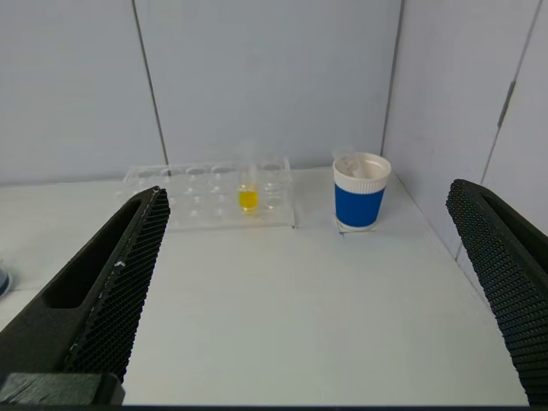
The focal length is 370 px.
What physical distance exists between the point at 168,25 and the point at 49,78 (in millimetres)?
206

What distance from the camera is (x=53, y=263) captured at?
0.487 metres

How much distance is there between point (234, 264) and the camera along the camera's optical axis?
1.558 feet

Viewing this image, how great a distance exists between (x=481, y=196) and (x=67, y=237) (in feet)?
1.821

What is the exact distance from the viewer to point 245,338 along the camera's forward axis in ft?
1.248

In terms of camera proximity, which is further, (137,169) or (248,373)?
(137,169)

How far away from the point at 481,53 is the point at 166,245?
443 mm

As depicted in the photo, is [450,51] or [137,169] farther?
[137,169]

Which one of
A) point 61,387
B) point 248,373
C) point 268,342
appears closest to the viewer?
point 61,387

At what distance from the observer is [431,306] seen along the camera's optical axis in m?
0.408

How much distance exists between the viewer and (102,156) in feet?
2.150

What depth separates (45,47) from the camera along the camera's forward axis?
21.82 inches

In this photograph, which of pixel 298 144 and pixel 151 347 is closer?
pixel 151 347

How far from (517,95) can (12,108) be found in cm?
69.7

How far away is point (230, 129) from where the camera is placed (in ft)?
2.131

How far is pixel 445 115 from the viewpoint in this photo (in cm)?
47.2

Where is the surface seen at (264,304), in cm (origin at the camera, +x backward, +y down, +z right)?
(-41.9, 11.2, -1.1)

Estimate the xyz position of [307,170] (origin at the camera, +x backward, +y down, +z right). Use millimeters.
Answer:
(-670, -62, 60)

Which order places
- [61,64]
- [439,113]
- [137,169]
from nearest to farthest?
1. [439,113]
2. [61,64]
3. [137,169]

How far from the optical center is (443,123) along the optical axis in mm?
476

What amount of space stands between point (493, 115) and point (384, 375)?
0.281 metres

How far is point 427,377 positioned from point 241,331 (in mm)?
185

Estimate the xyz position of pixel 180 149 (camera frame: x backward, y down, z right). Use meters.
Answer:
(-0.662, -0.098, -0.166)
